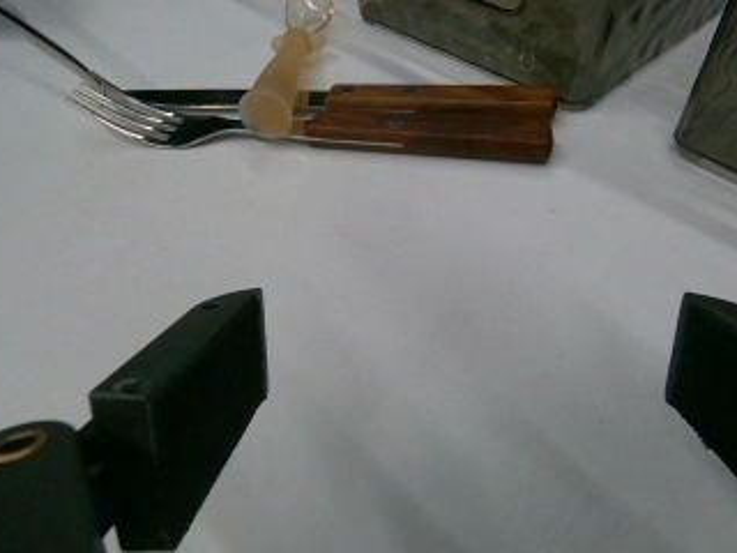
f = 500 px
Give me the range from the camera to the fork tines at (120, 111). A rough figure will do. 254 mm
I want to know how far the beige spoon at (277, 86) is from the camera. A rough figure will do. 209 mm
Give an estimate of the distance between the wooden handles at (436, 118) and the spot at (362, 413). A rough figure will do. 122 mm
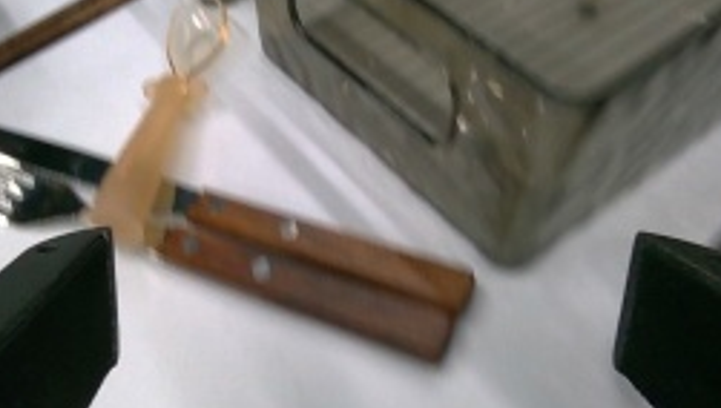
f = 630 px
Give me the range from the camera to the spot at (581, 257). A rough figure will do. 212 mm
I want to know how far the wooden handles at (328, 271) is from the camera. A rough figure will do. 197 mm
Give an estimate of the distance between the spot at (567, 377) and the wooden handles at (328, 271). A rough figure will do. 77 mm
